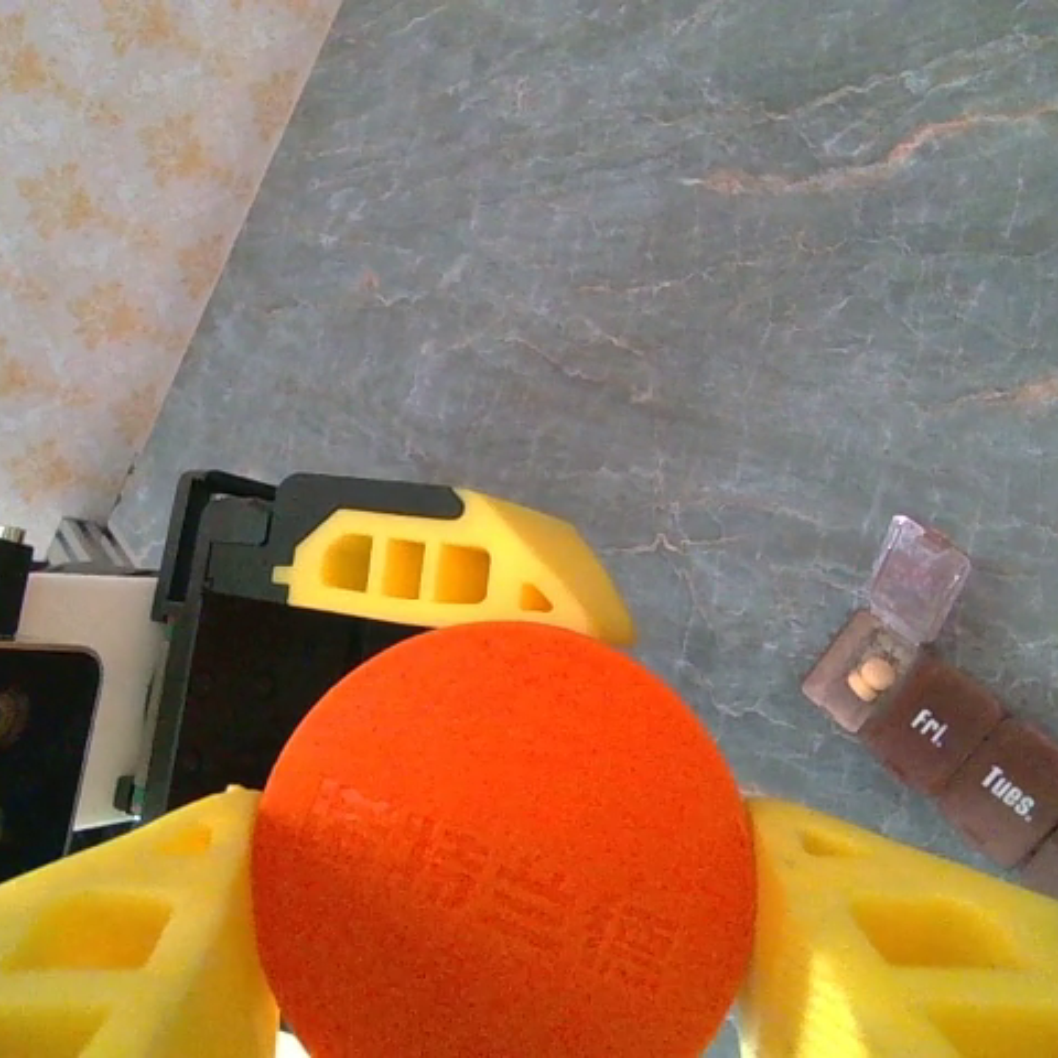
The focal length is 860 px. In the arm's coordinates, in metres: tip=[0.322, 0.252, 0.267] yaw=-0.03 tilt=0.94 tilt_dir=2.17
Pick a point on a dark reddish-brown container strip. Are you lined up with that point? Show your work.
Dark reddish-brown container strip: at (1001, 772)
Spot straight below the gripper: (517, 845)
Gap right in the picture ≈ 0.007 m
Gap up in the picture ≈ 0.002 m
Picture right, in the arm's axes = (cos(yaw), sin(yaw)) = (cos(-0.03), sin(-0.03)) = (1.000, -0.030)
Picture up, in the arm's axes = (-sin(yaw), cos(yaw)) = (0.030, 1.000)
Move = gap right * picture right + gap up * picture up = 0.007 * (1.000, -0.030) + 0.002 * (0.030, 1.000) = (0.007, 0.002) m
Target = tip + move = (0.322, 0.252) + (0.007, 0.002) = (0.329, 0.254) m
Distance to move = sqrt(0.007^2 + 0.002^2) = 0.007 m
Lined up (within 0.02 m)? 0.007 < 0.02, so yes
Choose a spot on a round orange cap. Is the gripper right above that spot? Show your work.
Round orange cap: at (505, 847)
Spot straight below the gripper: (517, 845)
Gap right in the picture ≈ 0.007 m
Gap up in the picture ≈ 0.001 m
Picture right, in the arm's axes = (cos(yaw), sin(yaw)) = (cos(-0.03), sin(-0.03)) = (1.000, -0.030)
Picture up, in the arm's axes = (-sin(yaw), cos(yaw)) = (0.030, 1.000)
Move = gap right * picture right + gap up * picture up = 0.007 * (1.000, -0.030) + 0.001 * (0.030, 1.000) = (0.007, 0.001) m
Target = tip + move = (0.322, 0.252) + (0.007, 0.001) = (0.329, 0.253) m
Distance to move = sqrt(0.007^2 + 0.001^2) = 0.007 m
Lined up (within 0.02 m)? 0.007 < 0.02, so yes
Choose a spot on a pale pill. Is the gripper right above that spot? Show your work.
Pale pill: at (873, 677)
Spot straight below the gripper: (517, 845)
Gap right in the picture ≈ -0.031 m (measured in the arm's xy plane; from this camera angle, the point appears right of the landing spot)
Gap up in the picture ≈ 0.033 m
Picture right, in the arm's axes = (cos(yaw), sin(yaw)) = (cos(-0.03), sin(-0.03)) = (1.000, -0.030)
Picture up, in the arm's axes = (-sin(yaw), cos(yaw)) = (0.030, 1.000)
Move = gap right * picture right + gap up * picture up = -0.031 * (1.000, -0.030) + 0.033 * (0.030, 1.000) = (-0.030, 0.034) m
Target = tip + move = (0.322, 0.252) + (-0.030, 0.034) = (0.292, 0.286) m
Distance to move = sqrt((-0.030)^2 + 0.034^2) = 0.045 m
Lined up (within 0.02 m)? 0.045 >= 0.02, so no
